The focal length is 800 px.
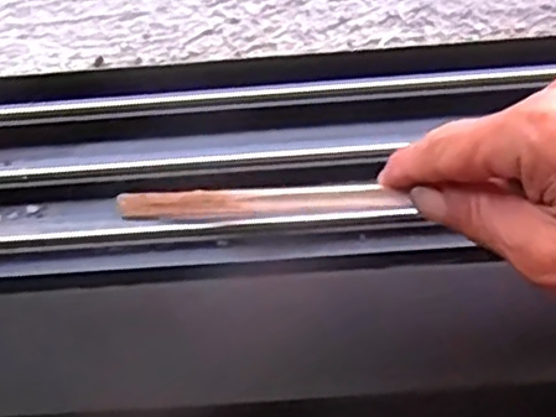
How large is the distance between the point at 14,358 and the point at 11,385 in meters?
0.049

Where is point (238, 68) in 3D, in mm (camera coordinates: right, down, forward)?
(-20, -71, 405)

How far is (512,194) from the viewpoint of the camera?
0.942 ft

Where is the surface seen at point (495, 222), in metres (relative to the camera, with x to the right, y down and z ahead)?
(0.079, 0.005, 0.290)

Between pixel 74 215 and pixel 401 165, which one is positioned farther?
pixel 74 215

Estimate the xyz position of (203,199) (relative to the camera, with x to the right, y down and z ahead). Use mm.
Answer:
(-34, -4, 369)

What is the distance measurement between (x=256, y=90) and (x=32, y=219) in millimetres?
128

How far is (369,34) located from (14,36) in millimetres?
197

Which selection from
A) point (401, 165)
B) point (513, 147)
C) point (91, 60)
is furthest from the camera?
point (91, 60)

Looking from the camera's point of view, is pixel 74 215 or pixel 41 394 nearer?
pixel 74 215

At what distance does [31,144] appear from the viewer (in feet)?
1.374

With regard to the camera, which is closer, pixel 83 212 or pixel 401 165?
pixel 401 165

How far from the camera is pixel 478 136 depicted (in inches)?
10.95

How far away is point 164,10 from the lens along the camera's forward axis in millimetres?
442

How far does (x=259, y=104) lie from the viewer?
1.365 ft

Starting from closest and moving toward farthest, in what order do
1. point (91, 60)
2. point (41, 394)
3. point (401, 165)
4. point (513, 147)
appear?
point (513, 147) < point (401, 165) < point (91, 60) < point (41, 394)

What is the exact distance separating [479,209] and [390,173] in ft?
0.142

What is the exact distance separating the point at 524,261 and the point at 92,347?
47.20 inches

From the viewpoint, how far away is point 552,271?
270mm

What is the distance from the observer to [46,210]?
0.404m

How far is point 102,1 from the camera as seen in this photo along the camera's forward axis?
44.7 cm

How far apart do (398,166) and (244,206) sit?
7.8 centimetres

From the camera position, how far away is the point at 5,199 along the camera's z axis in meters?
0.408
